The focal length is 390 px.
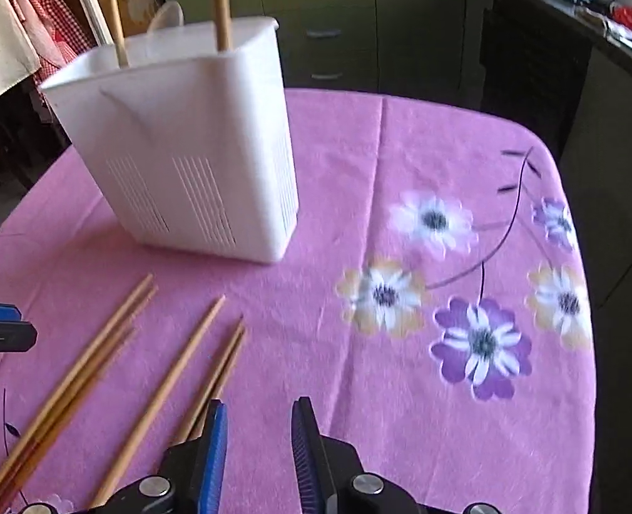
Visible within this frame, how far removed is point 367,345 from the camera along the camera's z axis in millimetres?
231

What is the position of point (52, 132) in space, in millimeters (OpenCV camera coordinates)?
(-1463, -799, 1778)

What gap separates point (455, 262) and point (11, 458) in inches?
13.79

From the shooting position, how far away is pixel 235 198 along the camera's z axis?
8.89 inches

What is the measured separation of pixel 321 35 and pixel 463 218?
1550 millimetres

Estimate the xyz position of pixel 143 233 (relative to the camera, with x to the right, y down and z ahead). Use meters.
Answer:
(-0.134, -0.021, 0.282)

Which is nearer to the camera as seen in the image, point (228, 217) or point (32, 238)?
point (228, 217)

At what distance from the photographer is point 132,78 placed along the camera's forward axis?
0.164m

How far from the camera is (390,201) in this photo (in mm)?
313

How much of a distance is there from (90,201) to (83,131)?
0.173 meters

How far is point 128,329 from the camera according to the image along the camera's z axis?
0.804ft

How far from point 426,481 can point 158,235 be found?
0.251 m

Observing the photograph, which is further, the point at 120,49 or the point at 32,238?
the point at 32,238

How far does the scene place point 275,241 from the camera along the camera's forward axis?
257 millimetres

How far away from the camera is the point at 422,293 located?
0.832ft

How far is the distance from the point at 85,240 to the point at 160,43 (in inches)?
7.84

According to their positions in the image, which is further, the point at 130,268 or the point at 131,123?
the point at 130,268

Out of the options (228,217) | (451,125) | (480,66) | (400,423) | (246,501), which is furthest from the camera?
(480,66)

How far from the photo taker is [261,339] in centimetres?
23.7

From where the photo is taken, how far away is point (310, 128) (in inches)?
15.42

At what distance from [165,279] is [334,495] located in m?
0.235

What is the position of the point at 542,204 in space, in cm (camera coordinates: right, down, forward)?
(21.0, -5.6, 31.1)

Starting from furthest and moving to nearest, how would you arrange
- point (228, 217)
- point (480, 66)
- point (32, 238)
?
point (480, 66) → point (32, 238) → point (228, 217)
